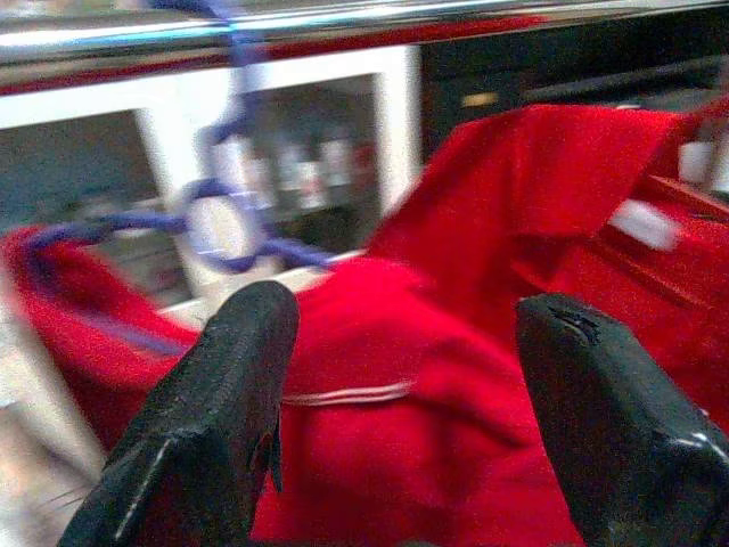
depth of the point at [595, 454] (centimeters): 7
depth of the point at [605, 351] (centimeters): 7
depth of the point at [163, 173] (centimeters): 71
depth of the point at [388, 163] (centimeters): 87
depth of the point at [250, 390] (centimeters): 7
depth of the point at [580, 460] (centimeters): 7
